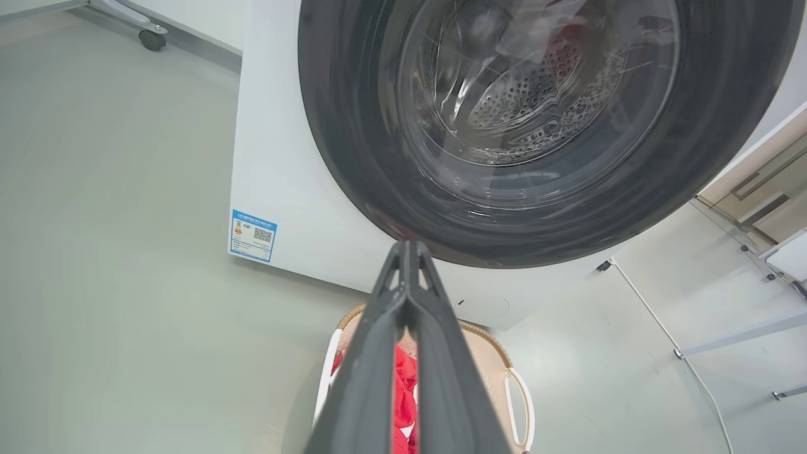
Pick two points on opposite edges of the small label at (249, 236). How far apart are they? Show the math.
Actual span ≈ 7.0 cm
Edges: (232, 231), (273, 243)
Span in pixels = sqrt((273 - 232)^2 + (243 - 231)^2) = 43 px
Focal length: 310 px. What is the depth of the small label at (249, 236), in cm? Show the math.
Distance from the camera = focal length * actual span / span in pixels = 310 * 7.0 / 43 = 50.5 cm
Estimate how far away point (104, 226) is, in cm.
50.5
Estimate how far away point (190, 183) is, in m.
0.640
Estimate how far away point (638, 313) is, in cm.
113.7
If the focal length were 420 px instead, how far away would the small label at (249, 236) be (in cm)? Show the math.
Distance from the camera = focal length * actual span / span in pixels = 420 * 7.0 / 43 = 68.4 cm
